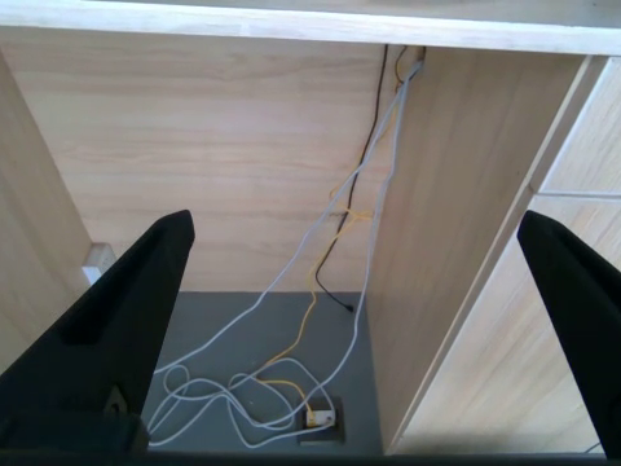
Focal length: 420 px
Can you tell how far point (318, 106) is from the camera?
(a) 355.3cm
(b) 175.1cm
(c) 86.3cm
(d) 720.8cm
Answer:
c
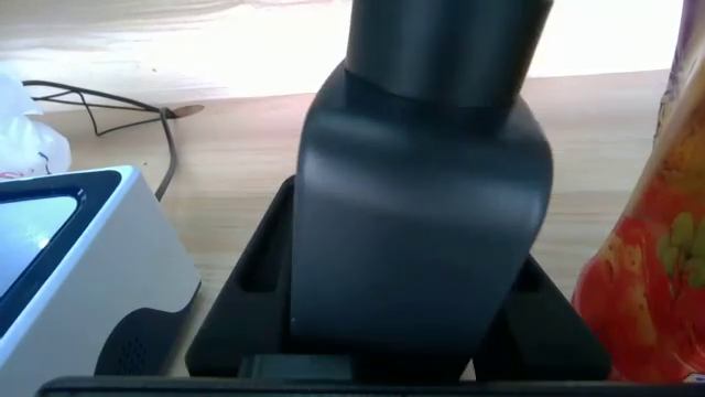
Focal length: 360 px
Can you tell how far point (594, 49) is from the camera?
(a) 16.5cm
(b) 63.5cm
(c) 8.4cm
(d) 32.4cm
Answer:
d
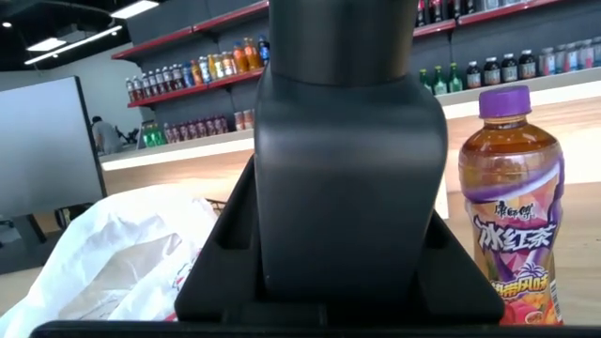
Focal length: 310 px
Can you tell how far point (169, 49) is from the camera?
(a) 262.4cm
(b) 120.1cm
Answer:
a
